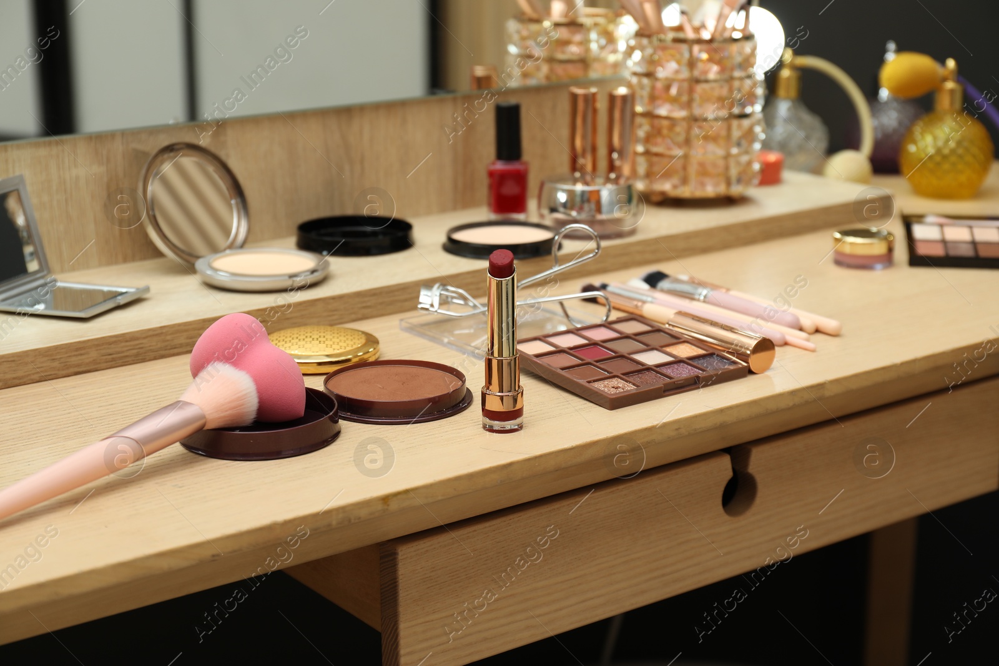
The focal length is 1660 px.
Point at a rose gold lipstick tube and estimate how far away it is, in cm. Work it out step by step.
Pixel: (502, 356)
Edge pixels: (501, 251), (502, 430)
Span in pixels = sqrt((502 - 501)^2 + (430 - 251)^2) = 179 px
Actual span ≈ 8.6 cm
Distance from the camera = focal length * actual span / span in pixels = 1660 * 8.6 / 179 = 79.8 cm
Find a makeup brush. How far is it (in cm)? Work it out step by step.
Pixel: (719, 311)
Edge pixels: (627, 284), (813, 346)
Span in pixels = sqrt((813 - 627)^2 + (346 - 284)^2) = 196 px
Actual span ≈ 11.0 cm
Distance from the camera = focal length * actual span / span in pixels = 1660 * 11.0 / 196 = 93.2 cm
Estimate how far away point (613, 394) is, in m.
0.83
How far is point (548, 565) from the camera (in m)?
0.82
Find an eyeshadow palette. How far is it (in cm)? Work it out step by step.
Pixel: (627, 361)
Edge pixels: (521, 356), (748, 367)
Span in pixels = sqrt((748 - 521)^2 + (367 - 356)^2) = 227 px
Actual span ≈ 12.0 cm
Distance from the camera = focal length * actual span / span in pixels = 1660 * 12.0 / 227 = 87.8 cm
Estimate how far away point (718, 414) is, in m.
0.83
